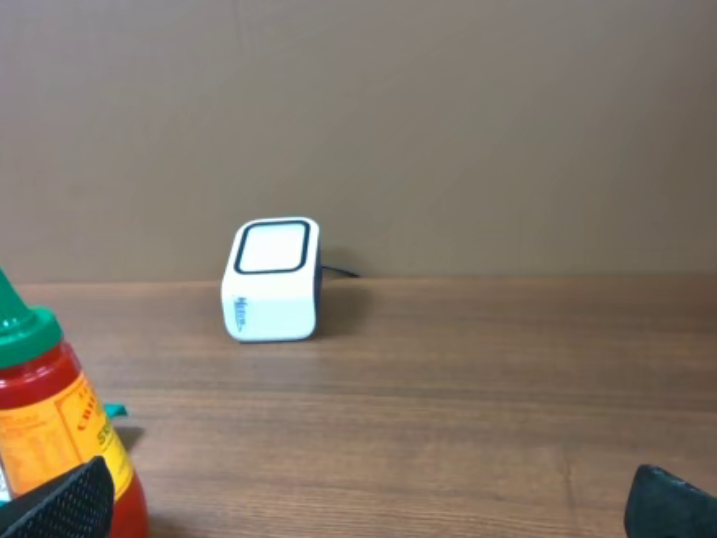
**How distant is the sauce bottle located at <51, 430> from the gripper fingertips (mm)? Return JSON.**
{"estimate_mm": 233}

